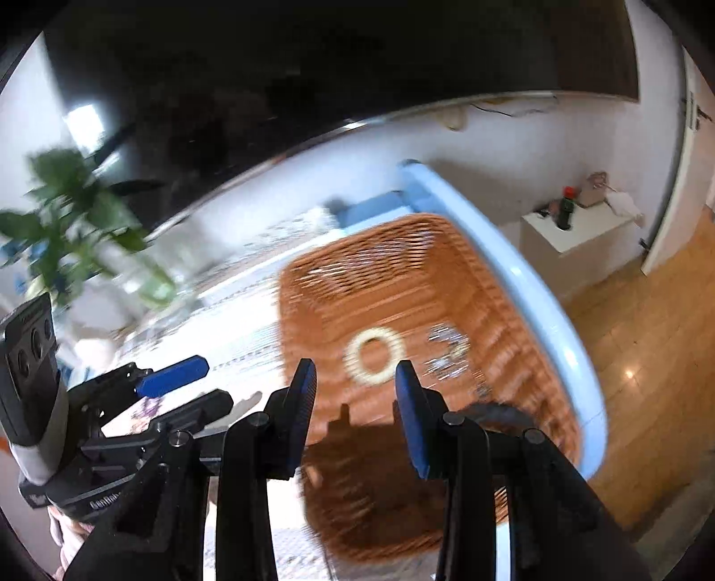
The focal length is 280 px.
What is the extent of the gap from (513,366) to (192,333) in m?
0.450

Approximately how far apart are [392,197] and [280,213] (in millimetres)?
191

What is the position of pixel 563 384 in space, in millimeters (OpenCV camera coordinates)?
(145, 61, 145)

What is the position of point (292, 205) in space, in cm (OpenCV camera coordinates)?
(-10.6, -15.3, 43.2)

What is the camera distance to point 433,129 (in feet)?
1.222

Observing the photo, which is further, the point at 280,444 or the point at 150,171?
the point at 150,171

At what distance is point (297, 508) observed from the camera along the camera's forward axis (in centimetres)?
20.0

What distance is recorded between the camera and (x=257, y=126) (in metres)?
0.240

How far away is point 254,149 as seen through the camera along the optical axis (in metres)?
0.259

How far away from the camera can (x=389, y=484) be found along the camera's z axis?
0.603 ft

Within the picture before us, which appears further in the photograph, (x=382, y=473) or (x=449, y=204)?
(x=449, y=204)

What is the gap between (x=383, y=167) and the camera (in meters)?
0.414

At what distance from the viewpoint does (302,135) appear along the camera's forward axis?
261 millimetres

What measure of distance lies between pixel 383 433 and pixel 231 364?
227 mm

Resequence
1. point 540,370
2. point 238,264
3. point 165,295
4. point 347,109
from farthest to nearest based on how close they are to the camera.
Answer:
point 238,264, point 165,295, point 347,109, point 540,370

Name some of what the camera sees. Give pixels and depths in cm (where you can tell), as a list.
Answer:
- leafy plant [76,214]
- cream coiled bracelet [374,356]
- white cabinet [577,250]: 47.2 cm
- silver chain [451,356]
- brown wicker basket [447,250]: 26.7 cm

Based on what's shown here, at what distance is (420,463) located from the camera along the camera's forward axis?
0.069m

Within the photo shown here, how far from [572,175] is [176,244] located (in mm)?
883
